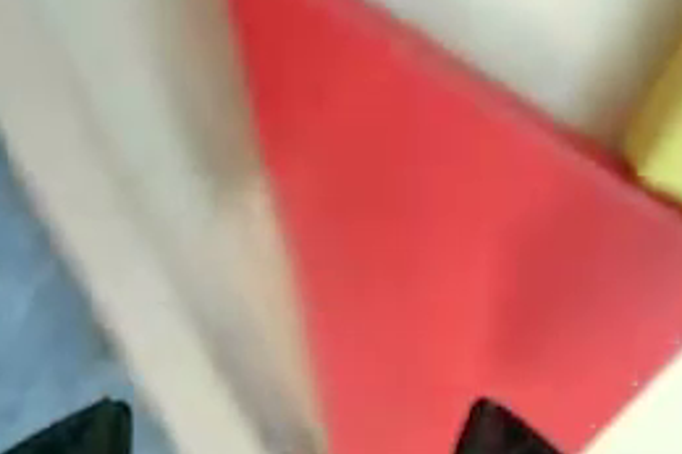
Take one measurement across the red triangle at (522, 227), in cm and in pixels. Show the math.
True span ≈ 4.0 cm
Edges: (294, 280), (665, 195)
Span in pixels = sqrt((665 - 294)^2 + (280 - 195)^2) = 381 px
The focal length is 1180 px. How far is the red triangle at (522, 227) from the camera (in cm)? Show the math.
Depth = focal length * true span / span in pixels = 1180 * 4.0 / 381 = 12.4 cm
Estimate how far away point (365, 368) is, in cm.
13.9
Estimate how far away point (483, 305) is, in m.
0.132
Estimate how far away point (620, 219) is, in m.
0.125
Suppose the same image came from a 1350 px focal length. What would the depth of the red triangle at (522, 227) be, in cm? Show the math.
Depth = focal length * true span / span in pixels = 1350 * 4.0 / 381 = 14.2 cm
